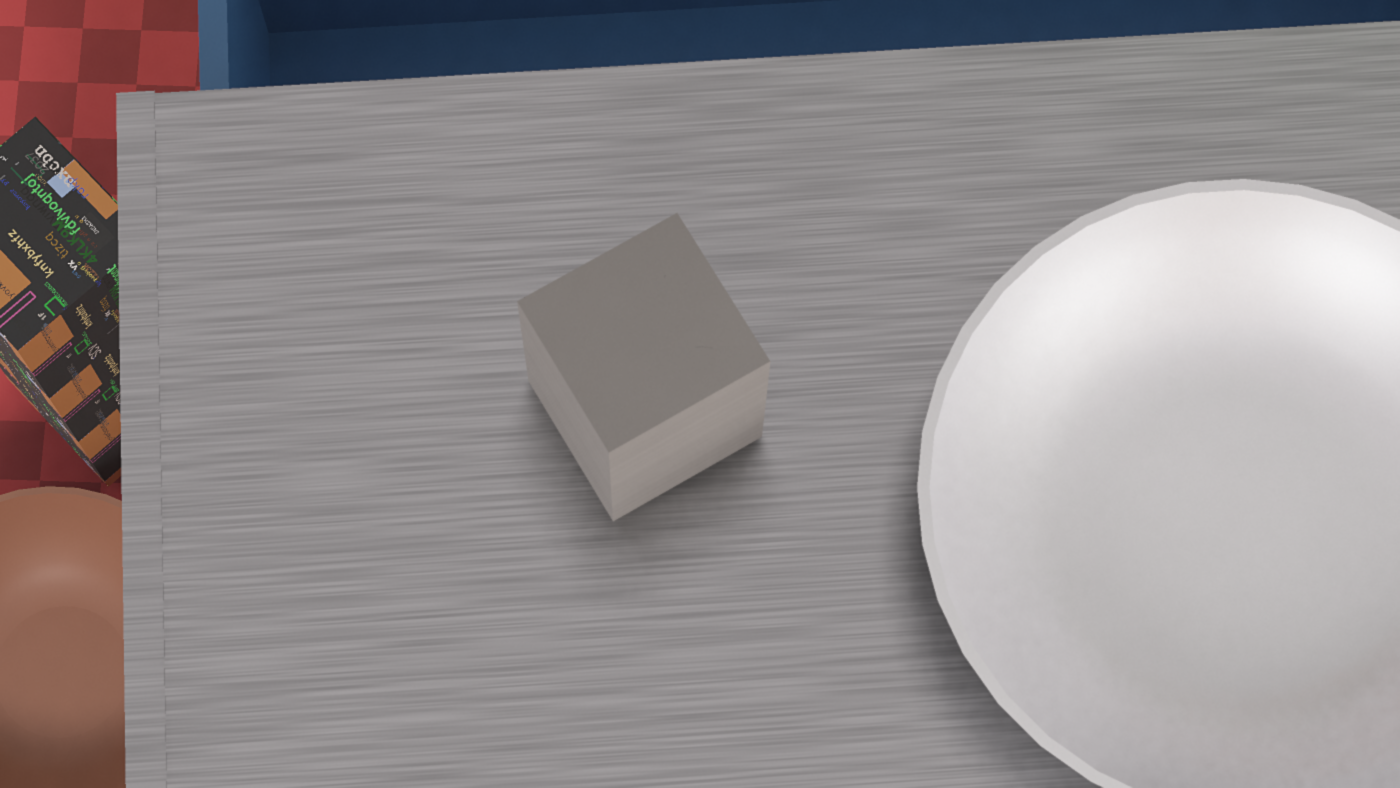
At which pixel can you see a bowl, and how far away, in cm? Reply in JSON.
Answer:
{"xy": [1183, 490], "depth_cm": 77.7}

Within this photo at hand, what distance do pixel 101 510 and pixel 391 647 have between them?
596 millimetres

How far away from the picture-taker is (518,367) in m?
0.788

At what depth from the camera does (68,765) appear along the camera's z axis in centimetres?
133.2

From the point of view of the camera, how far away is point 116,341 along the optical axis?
49.23 inches

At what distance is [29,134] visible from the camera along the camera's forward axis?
120.6cm

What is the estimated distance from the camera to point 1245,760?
2.454 ft

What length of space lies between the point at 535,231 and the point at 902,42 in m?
0.210

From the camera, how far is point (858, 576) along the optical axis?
773mm

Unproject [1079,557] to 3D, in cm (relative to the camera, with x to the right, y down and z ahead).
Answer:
(9.5, 4.1, 77.1)

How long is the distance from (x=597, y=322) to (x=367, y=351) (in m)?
0.089

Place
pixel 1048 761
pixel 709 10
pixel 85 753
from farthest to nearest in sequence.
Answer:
pixel 85 753 → pixel 709 10 → pixel 1048 761

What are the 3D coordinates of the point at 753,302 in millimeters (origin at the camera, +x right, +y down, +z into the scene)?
(14, -24, 794)

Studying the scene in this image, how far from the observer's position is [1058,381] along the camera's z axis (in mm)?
779

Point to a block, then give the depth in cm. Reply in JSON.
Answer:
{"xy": [645, 366], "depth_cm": 72.1}

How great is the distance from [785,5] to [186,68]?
53.7 cm

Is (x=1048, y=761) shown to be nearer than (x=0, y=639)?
Yes

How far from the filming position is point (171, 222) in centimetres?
79.9
